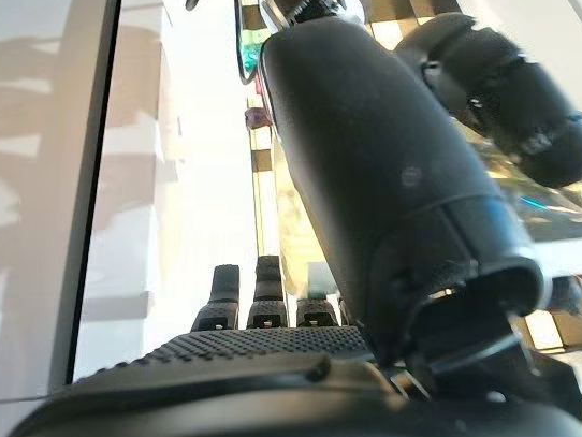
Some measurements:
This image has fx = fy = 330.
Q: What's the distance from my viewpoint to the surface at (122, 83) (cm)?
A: 26.5 centimetres.
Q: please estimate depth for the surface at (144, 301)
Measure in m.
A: 0.209 metres.
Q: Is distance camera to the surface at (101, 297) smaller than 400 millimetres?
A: Yes.
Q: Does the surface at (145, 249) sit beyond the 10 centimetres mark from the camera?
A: Yes.
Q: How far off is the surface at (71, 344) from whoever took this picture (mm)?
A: 219 millimetres.
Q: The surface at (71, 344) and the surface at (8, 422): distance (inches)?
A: 2.4 inches.
